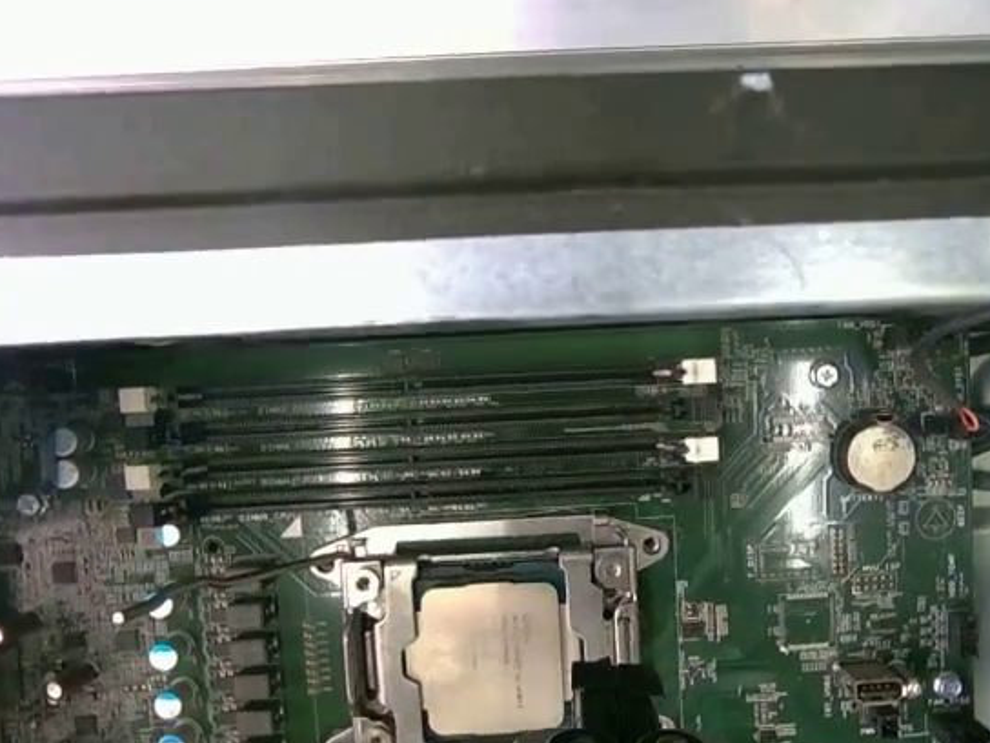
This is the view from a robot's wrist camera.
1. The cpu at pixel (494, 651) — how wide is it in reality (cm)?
4.5 centimetres
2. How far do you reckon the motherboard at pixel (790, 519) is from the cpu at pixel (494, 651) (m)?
0.095 metres
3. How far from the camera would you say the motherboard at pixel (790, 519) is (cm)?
21.3 centimetres
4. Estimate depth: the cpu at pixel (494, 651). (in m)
0.204 metres
